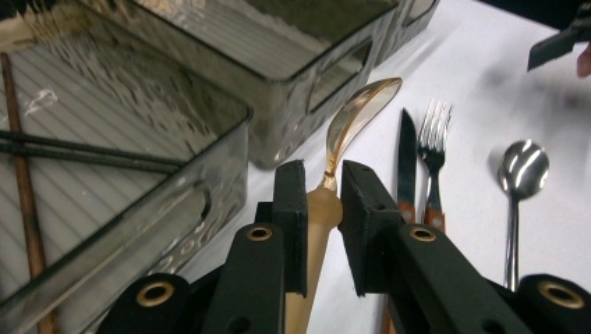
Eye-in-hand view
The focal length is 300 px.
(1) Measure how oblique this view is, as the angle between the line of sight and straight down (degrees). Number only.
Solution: 38
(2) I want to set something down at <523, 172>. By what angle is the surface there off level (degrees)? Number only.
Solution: 23
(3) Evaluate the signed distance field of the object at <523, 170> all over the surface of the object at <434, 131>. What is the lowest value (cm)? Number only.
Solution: 3.8
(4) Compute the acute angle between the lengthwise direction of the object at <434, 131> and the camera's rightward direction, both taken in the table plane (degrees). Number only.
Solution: 68
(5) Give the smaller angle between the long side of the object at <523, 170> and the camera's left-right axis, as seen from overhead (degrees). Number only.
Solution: 65
